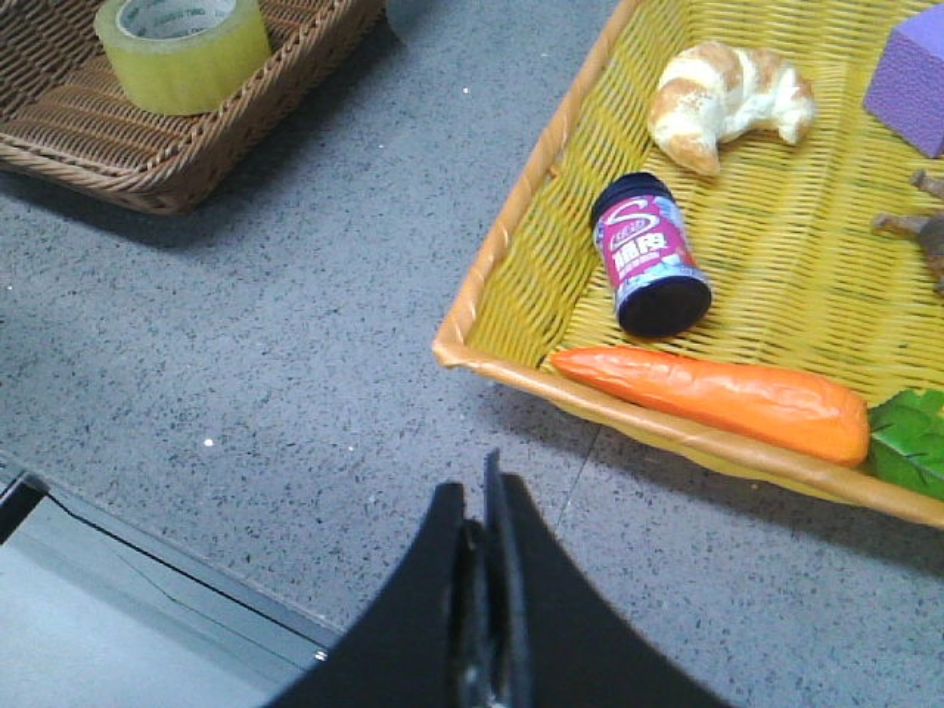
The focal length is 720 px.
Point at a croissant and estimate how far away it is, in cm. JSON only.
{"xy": [724, 89], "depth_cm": 43.8}
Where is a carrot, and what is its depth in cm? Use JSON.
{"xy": [716, 397], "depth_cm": 32.5}
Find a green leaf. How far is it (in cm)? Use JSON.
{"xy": [910, 438], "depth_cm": 30.5}
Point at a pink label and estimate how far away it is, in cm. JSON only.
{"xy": [649, 252], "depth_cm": 35.8}
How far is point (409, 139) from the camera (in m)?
0.51
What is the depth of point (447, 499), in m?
0.10
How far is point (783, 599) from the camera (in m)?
0.31
